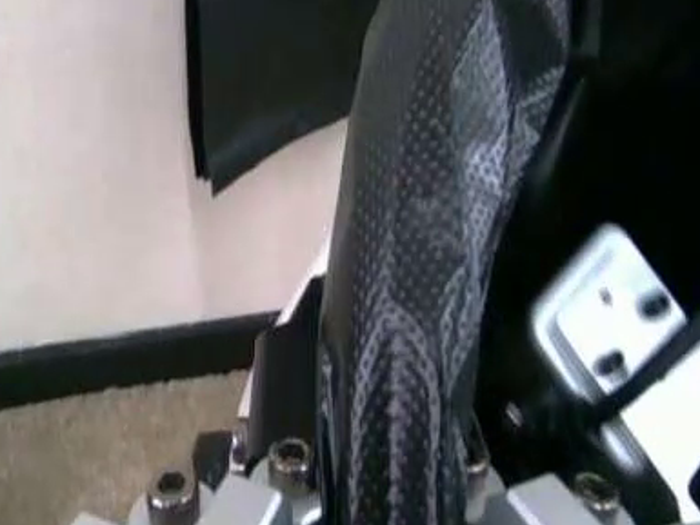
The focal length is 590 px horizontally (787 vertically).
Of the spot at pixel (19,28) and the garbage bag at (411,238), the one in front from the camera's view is the garbage bag at (411,238).
